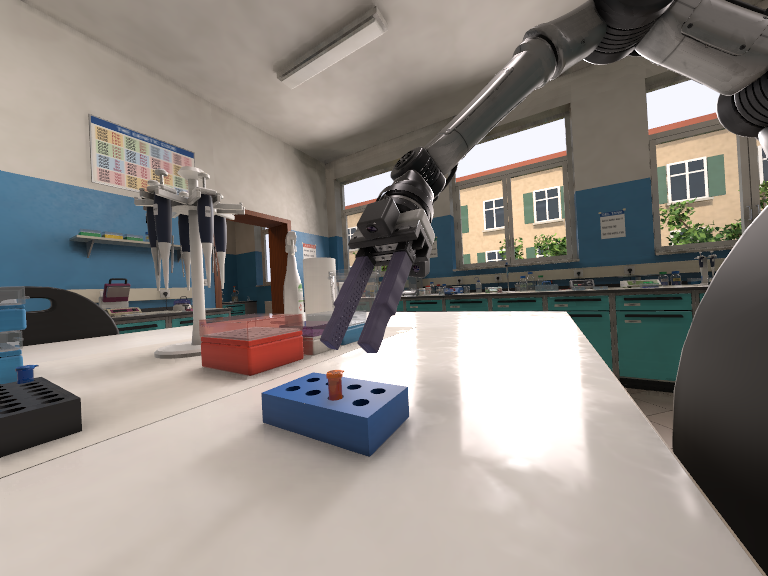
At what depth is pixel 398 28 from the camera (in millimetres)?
2548

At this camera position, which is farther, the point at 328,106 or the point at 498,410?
the point at 328,106

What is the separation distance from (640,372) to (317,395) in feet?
10.680

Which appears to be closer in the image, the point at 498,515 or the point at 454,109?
the point at 498,515

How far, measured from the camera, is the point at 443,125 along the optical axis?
3980mm

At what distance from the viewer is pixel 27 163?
214.8 centimetres

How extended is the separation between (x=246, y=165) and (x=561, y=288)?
442.6 cm

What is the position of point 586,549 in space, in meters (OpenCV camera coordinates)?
(0.080, 0.104, 0.107)

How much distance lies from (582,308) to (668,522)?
305.7cm

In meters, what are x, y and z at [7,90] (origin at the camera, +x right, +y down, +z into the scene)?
(-2.893, -1.518, 2.083)

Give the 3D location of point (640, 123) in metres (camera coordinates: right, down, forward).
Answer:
(2.741, -1.758, 2.897)

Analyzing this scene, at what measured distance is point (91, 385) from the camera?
35.6 centimetres

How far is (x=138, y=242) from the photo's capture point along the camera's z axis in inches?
100.22

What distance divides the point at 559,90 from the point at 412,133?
192.8cm

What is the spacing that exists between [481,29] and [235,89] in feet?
9.036

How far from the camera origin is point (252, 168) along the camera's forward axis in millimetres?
3844

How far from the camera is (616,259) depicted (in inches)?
118.92

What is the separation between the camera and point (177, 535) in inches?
4.85

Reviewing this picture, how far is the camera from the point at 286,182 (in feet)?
14.276

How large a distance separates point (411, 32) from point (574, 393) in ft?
11.344

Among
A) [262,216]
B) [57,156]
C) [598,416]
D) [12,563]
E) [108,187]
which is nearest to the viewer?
[12,563]

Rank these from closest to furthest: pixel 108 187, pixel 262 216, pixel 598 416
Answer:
pixel 598 416 → pixel 108 187 → pixel 262 216

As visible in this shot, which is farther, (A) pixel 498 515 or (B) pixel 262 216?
(B) pixel 262 216
